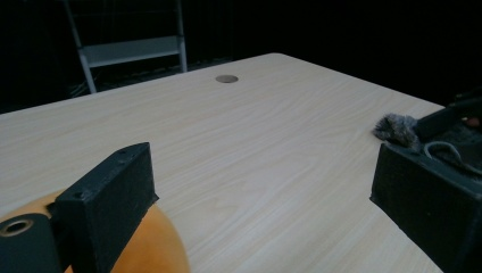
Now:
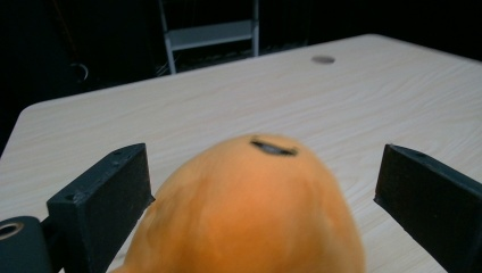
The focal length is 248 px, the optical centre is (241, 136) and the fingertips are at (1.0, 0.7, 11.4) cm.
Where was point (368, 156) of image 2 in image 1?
[253, 179]
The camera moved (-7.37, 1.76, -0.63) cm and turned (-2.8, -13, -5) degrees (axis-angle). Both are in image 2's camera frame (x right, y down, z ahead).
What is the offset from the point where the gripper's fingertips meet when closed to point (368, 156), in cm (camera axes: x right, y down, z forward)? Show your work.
Same point in image 1: (253, 179)
Lens distortion: small
Corrected for the turn = (253, 179) rotated by (2.8, 13, 5) degrees = (307, 171)
Parallax in x = 307 - 368 = -61 px
Pixels from centre = 307 - 241 = 66 px
Depth = (focal length · move right - pixels from centre · move ahead) / parallax = (248 · (-7.37) - 66 · (-0.63)) / (-61) = (-1827.76 - (-41.58)) / (-61) = -1786.18 / (-61) = 29.3 cm
Right of the camera ≈ 15.2 cm
Down from the camera ≈ 2.3 cm
Offset = (right, down, depth) - fingertips = (15.2, 2.3, 29.3) - (1.0, 0.7, 11.4) = (14.2, 1.6, 17.9) cm
Would the fingertips close on that exact spot? no
